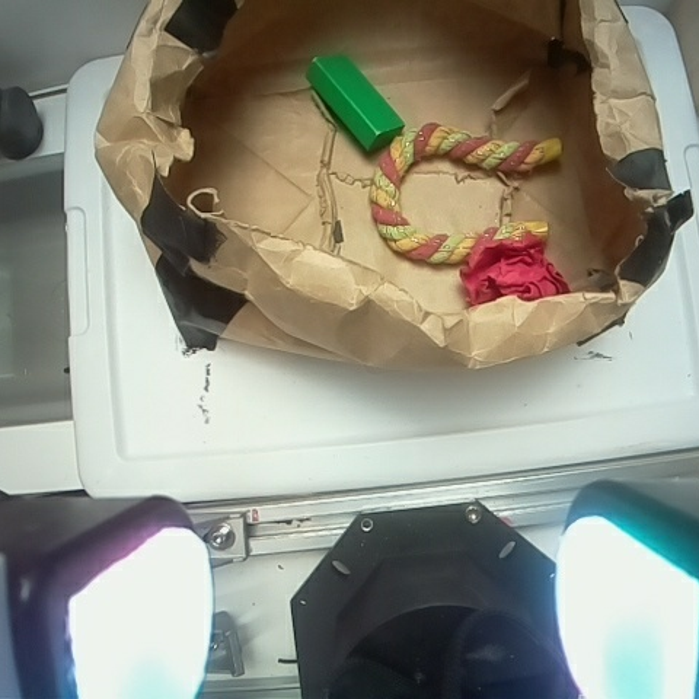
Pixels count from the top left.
[request] camera to the green block distance pls
Answer in inches.
[reply] Roughly 10.9 inches
[request] Edge to edge, how wide is the green block? Answer in inches.
[reply] Roughly 1.2 inches
[request] The green block, length end to end? Answer in inches.
[reply] Roughly 2.7 inches
